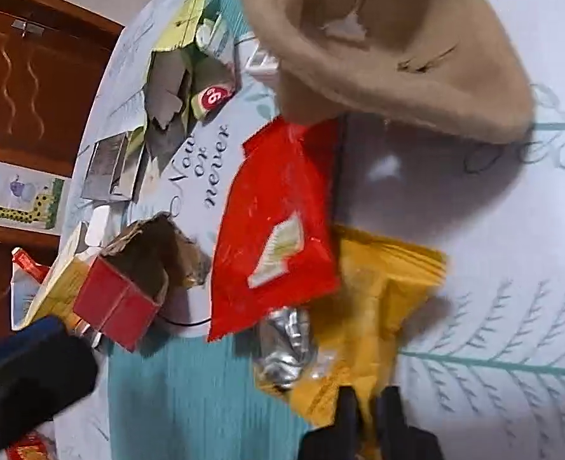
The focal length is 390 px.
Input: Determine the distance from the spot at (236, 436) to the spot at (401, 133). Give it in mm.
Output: around 164 millimetres
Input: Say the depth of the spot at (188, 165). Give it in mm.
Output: around 256 millimetres
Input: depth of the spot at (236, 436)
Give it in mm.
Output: around 179 millimetres
